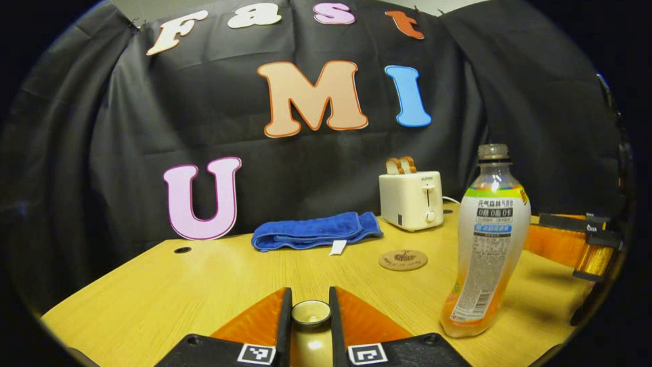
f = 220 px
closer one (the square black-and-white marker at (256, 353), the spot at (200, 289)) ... The square black-and-white marker at (256, 353)
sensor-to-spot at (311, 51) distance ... 704 millimeters
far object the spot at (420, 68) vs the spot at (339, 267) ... The spot at (420, 68)
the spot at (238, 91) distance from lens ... 666 millimeters
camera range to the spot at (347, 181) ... 743 millimeters
